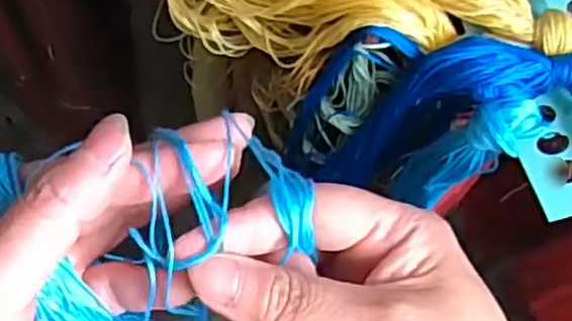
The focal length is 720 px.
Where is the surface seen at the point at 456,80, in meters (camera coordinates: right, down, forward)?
(0.070, -0.033, 0.305)

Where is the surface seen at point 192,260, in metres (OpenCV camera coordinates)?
(-0.030, 0.032, 0.230)

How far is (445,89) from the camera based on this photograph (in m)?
0.309

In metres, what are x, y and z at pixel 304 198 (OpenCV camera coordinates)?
(0.006, 0.013, 0.244)

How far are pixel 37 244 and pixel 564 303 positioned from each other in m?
0.578

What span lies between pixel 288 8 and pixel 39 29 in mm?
394

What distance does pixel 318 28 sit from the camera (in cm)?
33.6

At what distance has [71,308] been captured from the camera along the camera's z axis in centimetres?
24.5

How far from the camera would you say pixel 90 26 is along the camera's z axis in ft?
2.241

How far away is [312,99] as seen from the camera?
0.371 m

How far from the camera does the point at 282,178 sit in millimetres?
245

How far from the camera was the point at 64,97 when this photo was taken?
753 mm

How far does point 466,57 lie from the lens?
30.5cm

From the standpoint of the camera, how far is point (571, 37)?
0.986 ft

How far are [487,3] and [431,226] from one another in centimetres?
10.7
